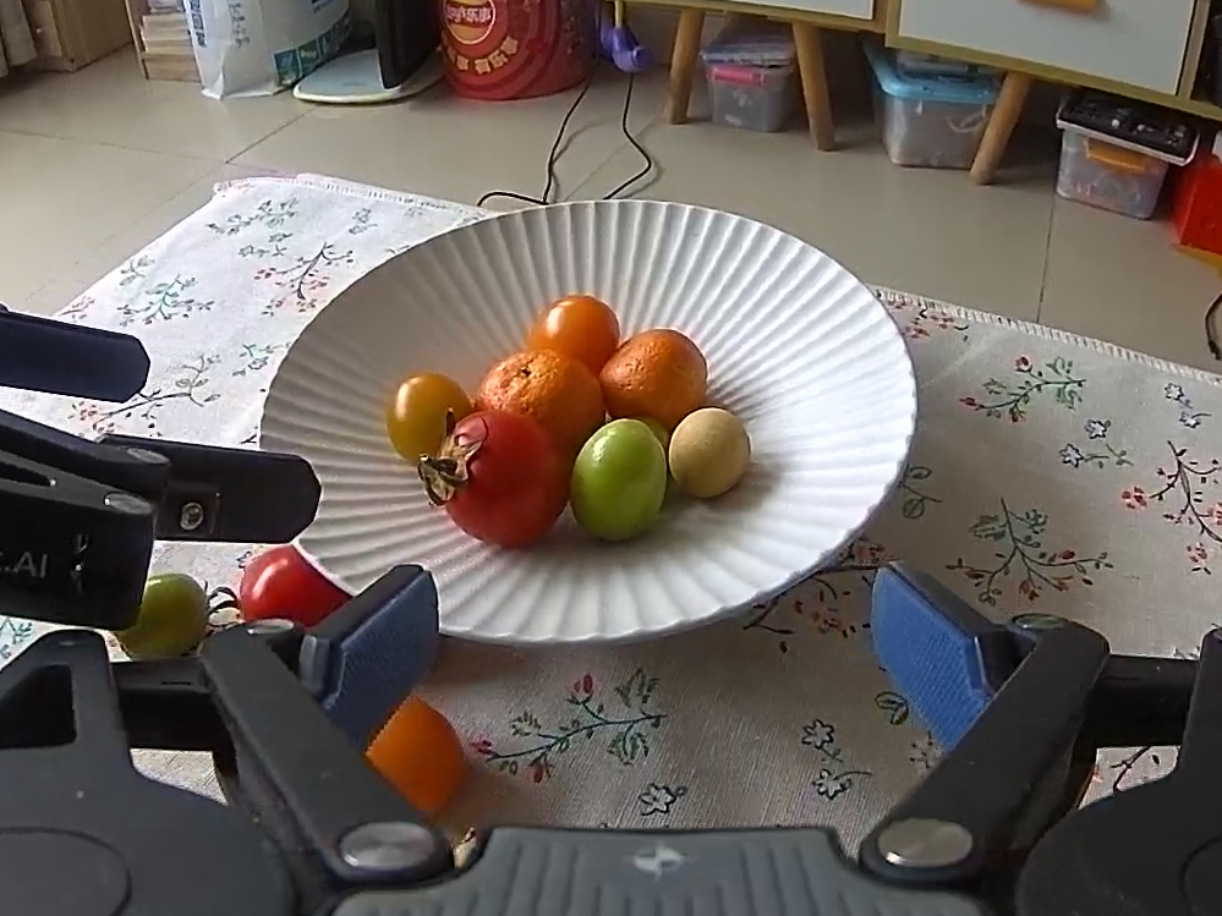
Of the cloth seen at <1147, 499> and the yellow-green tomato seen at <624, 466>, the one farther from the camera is the cloth.
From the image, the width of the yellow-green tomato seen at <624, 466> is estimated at twenty-seven millimetres.
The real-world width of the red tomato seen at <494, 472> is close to thirty-eight millimetres.
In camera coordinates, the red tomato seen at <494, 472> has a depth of two hundred forty-six millimetres.
